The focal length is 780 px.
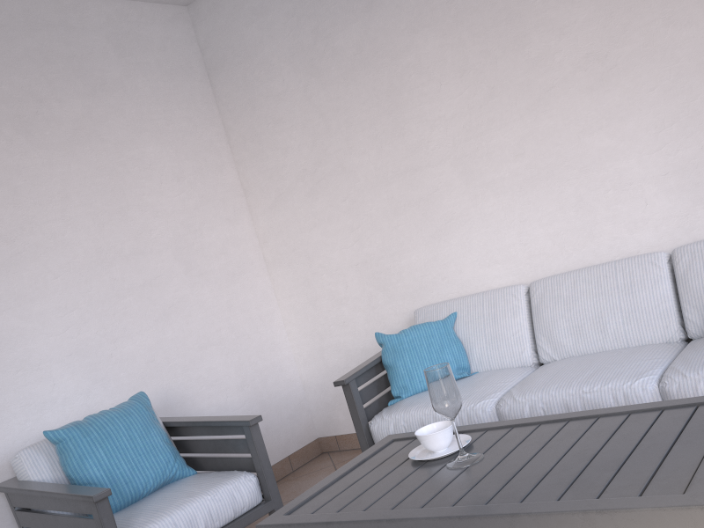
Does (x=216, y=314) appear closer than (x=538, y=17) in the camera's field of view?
No

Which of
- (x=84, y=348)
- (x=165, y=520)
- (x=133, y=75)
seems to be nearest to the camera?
(x=165, y=520)

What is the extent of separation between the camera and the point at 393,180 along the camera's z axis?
4.20 meters

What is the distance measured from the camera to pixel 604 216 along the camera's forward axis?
3.58 metres

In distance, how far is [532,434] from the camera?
90.8 inches

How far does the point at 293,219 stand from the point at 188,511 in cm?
205

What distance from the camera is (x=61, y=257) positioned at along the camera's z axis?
3.80 m

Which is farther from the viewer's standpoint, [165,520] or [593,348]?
[593,348]

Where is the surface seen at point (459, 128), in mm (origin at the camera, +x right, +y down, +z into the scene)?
(545, -687, 3919)

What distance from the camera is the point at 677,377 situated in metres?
2.74

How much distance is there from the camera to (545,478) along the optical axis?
6.30 feet

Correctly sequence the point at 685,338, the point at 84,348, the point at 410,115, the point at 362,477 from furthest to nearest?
the point at 410,115, the point at 84,348, the point at 685,338, the point at 362,477

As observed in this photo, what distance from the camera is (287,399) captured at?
475 cm

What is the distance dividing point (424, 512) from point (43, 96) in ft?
9.86

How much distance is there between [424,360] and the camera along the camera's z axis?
12.1 ft

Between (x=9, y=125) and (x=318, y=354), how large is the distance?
2121mm

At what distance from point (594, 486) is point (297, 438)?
3.14 metres

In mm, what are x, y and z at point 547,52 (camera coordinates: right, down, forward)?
(909, -983, 3582)

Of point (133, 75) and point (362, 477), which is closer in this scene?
point (362, 477)

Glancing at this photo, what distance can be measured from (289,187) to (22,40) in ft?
5.26

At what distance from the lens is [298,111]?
14.7ft

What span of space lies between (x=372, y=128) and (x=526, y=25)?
3.30 feet

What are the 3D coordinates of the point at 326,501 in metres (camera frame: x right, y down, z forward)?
(-0.07, 0.69, 2.29)
